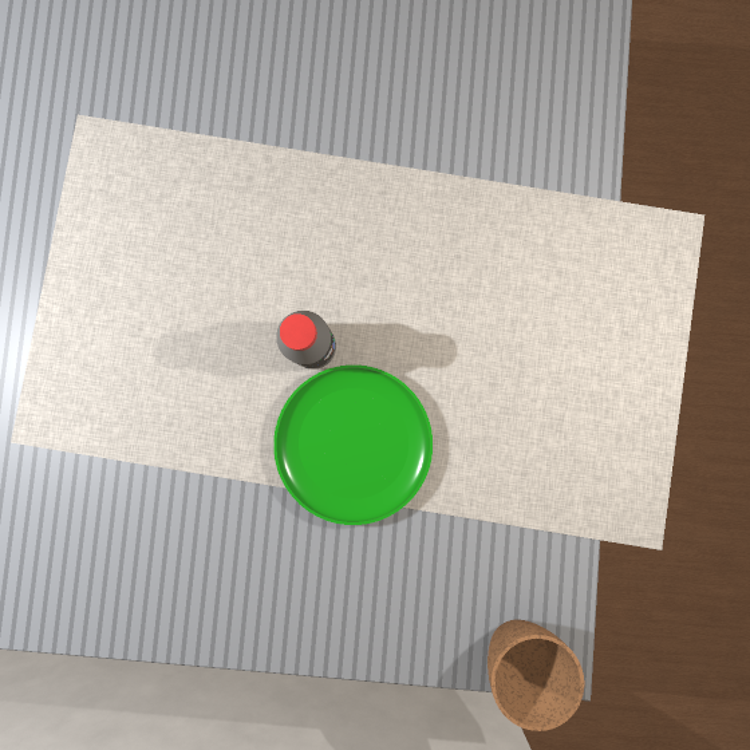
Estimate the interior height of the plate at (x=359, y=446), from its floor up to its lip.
about 12 millimeters
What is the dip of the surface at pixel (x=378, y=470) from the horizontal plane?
about 0 deg
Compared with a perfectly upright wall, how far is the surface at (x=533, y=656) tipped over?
about 90 deg
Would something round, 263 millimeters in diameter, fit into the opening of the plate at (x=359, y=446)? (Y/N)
N
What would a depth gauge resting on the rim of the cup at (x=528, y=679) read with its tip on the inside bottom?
about 55 millimeters
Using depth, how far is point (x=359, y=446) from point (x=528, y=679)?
about 288 millimeters
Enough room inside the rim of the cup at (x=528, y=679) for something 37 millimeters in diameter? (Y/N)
Y
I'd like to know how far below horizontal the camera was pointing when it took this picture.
about 87 deg
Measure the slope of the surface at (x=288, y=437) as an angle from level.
about 22 deg
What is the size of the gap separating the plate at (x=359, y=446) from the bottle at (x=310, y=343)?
about 5 millimeters
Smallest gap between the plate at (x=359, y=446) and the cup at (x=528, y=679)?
about 150 millimeters
